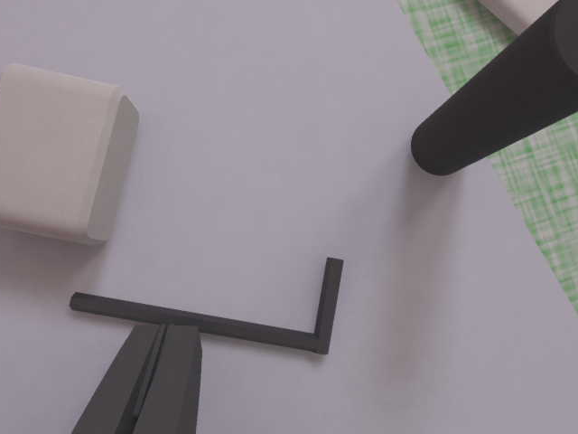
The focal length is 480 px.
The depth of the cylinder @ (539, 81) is 8 cm.
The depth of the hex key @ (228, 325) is 14 cm.
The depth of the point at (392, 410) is 14 cm.
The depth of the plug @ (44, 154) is 12 cm.
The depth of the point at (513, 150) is 15 cm.
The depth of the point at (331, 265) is 14 cm.
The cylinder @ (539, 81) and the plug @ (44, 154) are 11 cm apart.
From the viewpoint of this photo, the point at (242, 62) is 15 cm away.
